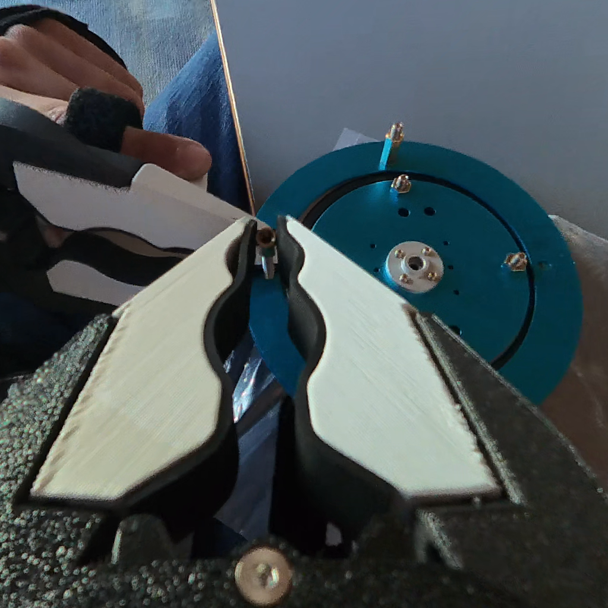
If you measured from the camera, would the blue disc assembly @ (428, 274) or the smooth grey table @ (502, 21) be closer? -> the blue disc assembly
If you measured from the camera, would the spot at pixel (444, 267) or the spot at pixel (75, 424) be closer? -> the spot at pixel (75, 424)
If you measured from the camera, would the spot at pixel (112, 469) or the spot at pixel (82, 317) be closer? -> the spot at pixel (112, 469)
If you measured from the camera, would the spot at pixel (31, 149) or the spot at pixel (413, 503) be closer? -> the spot at pixel (413, 503)
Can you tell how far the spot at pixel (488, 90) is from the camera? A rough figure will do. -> around 0.25 m
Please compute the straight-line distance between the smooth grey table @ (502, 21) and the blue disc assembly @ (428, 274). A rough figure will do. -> around 0.19 m
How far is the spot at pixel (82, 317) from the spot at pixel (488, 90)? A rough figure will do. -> around 0.28 m
